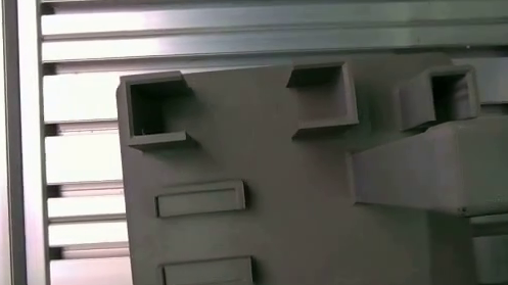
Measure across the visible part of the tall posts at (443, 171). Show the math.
Real size: about 2.7 cm
Opposite edges: (439, 123), (447, 212)
Apparent size = sqrt((447 - 439)^2 + (212 - 123)^2) = 89 px
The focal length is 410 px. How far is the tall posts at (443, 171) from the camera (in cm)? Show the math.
Depth = focal length * real size / apparent size = 410 * 2.7 / 89 = 12.4 cm
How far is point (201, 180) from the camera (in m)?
0.256
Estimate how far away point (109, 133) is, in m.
0.262
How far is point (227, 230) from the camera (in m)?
0.255
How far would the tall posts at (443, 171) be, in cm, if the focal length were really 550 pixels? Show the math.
Depth = focal length * real size / apparent size = 550 * 2.7 / 89 = 16.7 cm
